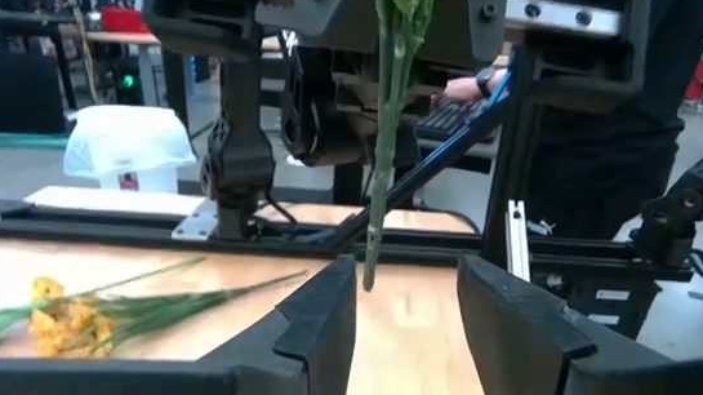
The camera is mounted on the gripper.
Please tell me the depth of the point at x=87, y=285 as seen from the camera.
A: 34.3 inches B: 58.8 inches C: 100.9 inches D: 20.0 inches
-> D
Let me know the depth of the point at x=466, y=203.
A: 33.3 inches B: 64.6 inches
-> A
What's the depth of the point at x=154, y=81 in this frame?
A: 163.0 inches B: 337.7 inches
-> A
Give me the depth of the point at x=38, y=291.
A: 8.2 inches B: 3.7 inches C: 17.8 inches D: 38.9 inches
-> C
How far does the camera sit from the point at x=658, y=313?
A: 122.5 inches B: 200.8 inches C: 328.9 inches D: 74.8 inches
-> D
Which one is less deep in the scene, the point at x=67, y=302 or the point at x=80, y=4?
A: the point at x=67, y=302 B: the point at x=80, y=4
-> A
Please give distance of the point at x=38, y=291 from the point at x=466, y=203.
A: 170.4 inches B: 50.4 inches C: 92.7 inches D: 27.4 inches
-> D
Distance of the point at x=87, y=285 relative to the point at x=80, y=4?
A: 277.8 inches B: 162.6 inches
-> B
